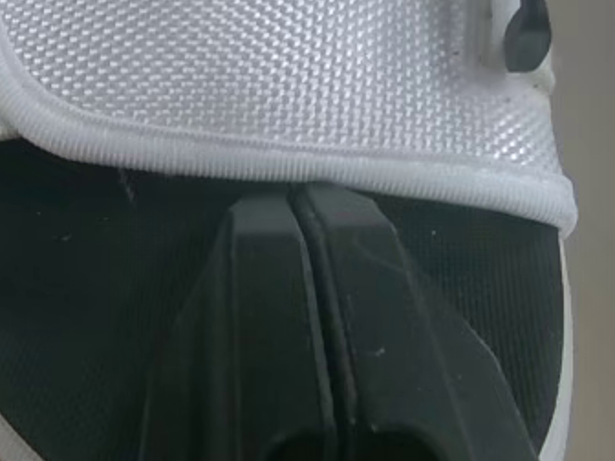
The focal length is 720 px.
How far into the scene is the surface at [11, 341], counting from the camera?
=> Looks like 9.3cm.
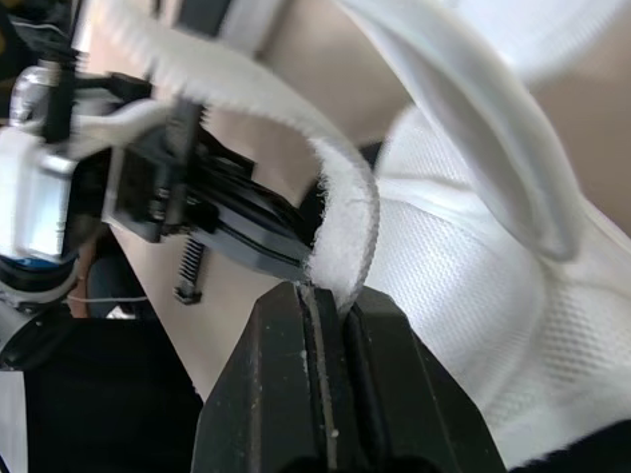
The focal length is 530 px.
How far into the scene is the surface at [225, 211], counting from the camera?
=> Looks like 20.9cm.
